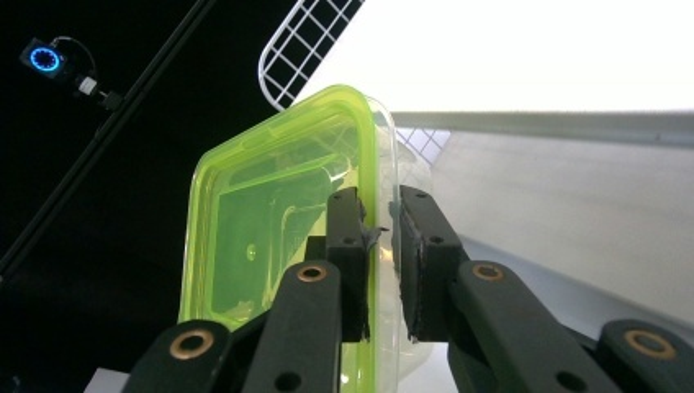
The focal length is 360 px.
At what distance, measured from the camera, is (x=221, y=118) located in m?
1.135

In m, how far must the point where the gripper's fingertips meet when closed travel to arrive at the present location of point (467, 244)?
0.275

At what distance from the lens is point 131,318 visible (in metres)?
1.154

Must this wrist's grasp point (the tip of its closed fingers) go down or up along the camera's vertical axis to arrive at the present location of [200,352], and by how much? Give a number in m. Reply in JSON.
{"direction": "down", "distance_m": 0.018}

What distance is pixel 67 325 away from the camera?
1.083 meters

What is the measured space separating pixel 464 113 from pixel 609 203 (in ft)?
0.641

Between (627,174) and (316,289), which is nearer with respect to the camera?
(316,289)

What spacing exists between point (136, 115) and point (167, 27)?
26.8cm

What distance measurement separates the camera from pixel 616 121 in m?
0.099

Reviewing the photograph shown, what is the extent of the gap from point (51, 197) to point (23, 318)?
381mm

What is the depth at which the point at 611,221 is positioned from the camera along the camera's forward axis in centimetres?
25.9

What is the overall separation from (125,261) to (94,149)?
0.353 m

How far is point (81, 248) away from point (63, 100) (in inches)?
16.47

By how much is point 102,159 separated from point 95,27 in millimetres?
354

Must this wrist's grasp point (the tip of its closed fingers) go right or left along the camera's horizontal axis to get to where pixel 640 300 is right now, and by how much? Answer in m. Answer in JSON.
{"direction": "right", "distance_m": 0.177}

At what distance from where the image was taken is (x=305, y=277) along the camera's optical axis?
0.072 m

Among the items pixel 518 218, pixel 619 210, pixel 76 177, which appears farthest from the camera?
pixel 76 177

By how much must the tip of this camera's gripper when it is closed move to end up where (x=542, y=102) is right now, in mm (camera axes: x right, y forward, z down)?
(56, 5, -38)

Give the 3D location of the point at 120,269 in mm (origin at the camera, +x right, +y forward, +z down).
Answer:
(-704, 1102, 229)

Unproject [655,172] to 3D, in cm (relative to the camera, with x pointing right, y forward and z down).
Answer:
(22.3, 25.5, -1.7)

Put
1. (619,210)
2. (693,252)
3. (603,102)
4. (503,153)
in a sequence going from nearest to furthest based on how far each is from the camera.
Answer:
(603,102)
(693,252)
(619,210)
(503,153)

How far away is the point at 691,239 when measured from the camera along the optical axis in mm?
221

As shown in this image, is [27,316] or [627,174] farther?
[27,316]

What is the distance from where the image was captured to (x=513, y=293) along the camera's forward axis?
6.4 cm

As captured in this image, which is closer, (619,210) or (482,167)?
(619,210)

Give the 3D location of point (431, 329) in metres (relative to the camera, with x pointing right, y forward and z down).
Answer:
(0.019, 0.079, 0.030)

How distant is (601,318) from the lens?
24.6cm
